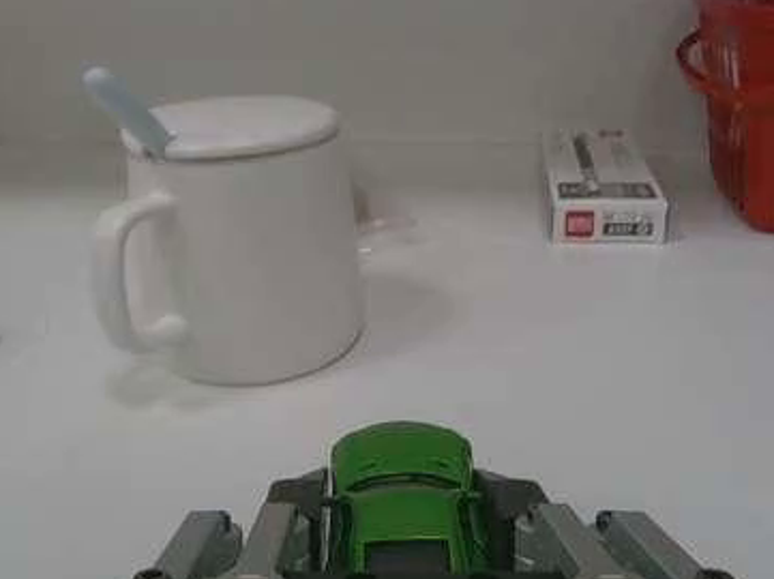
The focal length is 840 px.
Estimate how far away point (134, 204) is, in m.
0.294
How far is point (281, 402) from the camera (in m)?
0.320
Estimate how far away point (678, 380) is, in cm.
31.7
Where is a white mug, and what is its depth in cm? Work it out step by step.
Position in the image: (239, 288)
Endpoints: (208, 99), (236, 383)
Apparent span = sqrt((236 - 208)^2 + (383 - 99)^2) = 285 px
Actual span: about 11.6 cm
Distance = focal length * actual span / apparent span = 840 * 11.6 / 285 = 34.2 cm
